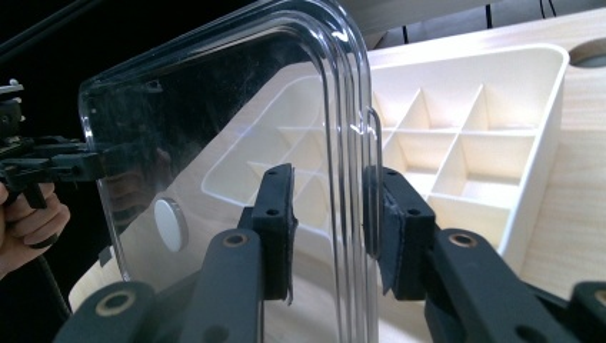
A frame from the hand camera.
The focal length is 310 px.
Find the lid and give the pixel. Write none for anything that's not in the picture.
(x=215, y=129)
Check whether the distance from the camera to the tray seen at (x=500, y=107) is below 100 mm. True or false? Write none for anything that's not in the picture.
false
Depth reading at the spot at pixel (x=140, y=95)?
The spot at pixel (x=140, y=95) sits about 233 mm away.
